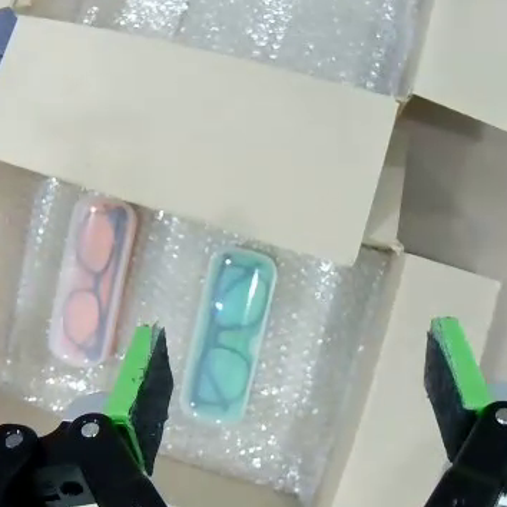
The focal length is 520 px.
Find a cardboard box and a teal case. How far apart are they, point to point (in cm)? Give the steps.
Cardboard box: pixel (182, 102), depth ≈ 40.5 cm
Teal case: pixel (237, 302), depth ≈ 43.6 cm
Difference across the image ≈ 17.0 cm
Depth difference = 43.6 − 40.5 = 3.1 cm
Distance = √(difference across the image² + depth difference²) = √(17.0² + 3.1²) = 17.3 cm
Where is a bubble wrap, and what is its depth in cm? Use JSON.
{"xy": [325, 310], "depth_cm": 46.6}
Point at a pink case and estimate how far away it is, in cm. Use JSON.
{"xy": [102, 225], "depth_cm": 48.8}
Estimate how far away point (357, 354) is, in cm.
45.1
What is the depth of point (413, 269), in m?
0.38
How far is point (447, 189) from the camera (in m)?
0.47
